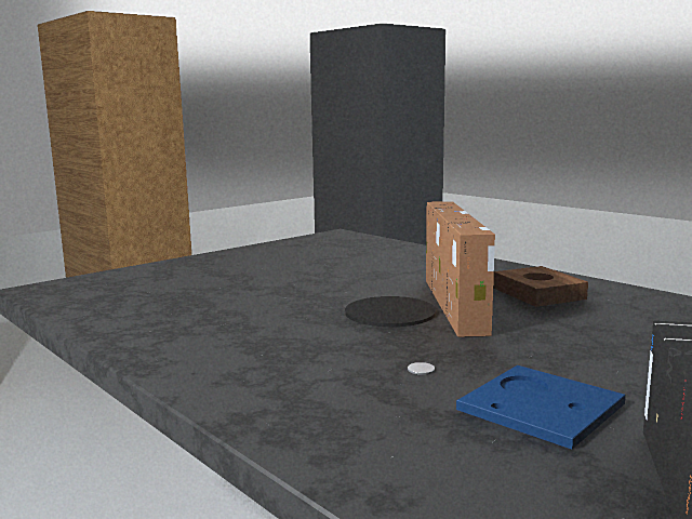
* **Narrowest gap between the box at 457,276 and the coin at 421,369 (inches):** 3.2 inches
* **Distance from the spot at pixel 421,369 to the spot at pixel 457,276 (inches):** 4.7 inches
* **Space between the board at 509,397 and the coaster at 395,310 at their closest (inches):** 6.1 inches
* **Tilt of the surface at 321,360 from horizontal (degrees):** 0°
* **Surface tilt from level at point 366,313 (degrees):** 0°
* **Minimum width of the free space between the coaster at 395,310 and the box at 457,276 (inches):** 0.3 inches
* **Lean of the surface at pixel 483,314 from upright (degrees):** 0°
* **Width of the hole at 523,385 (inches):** 1.5 inches
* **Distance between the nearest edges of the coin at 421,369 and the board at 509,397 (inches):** 2.2 inches
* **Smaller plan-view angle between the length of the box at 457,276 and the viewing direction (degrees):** 2°
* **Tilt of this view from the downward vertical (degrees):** 77°
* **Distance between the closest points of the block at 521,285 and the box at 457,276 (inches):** 1.8 inches
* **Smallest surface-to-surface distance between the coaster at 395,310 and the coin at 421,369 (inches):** 4.2 inches
